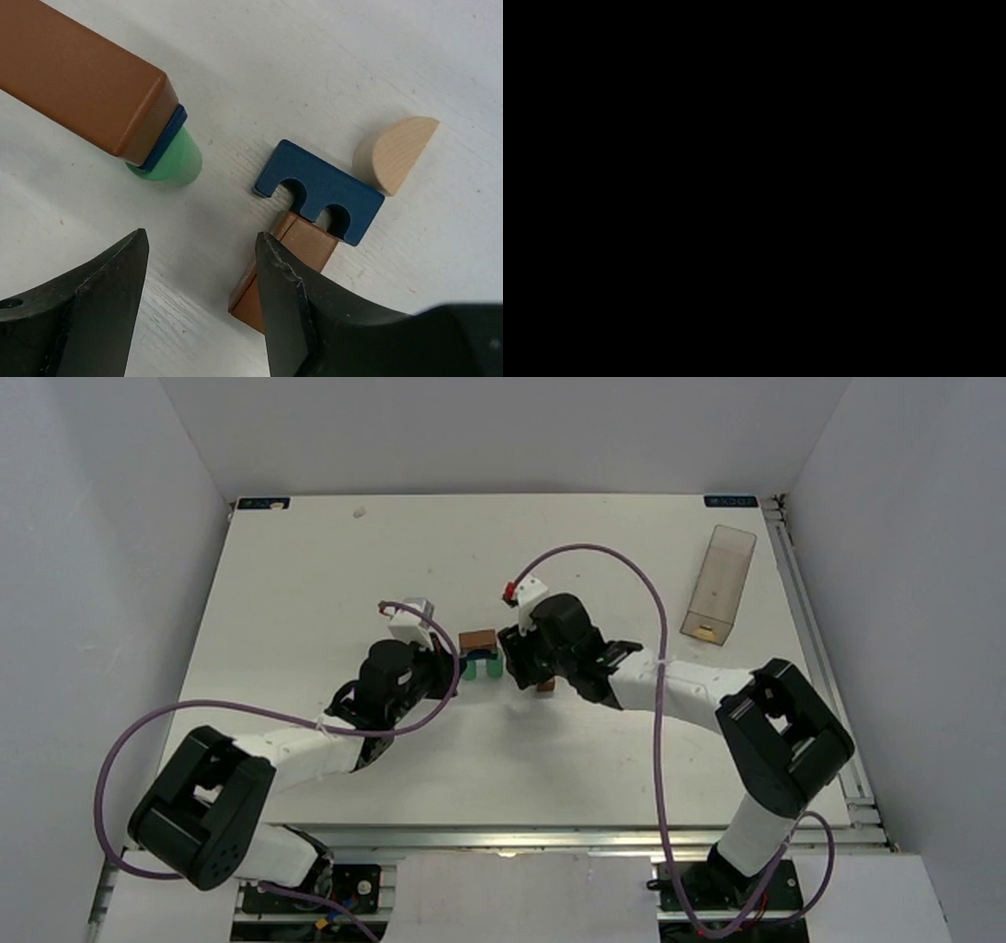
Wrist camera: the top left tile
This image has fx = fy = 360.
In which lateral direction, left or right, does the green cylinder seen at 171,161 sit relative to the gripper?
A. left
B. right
A. left

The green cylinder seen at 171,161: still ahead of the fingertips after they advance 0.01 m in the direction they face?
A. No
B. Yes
B. Yes

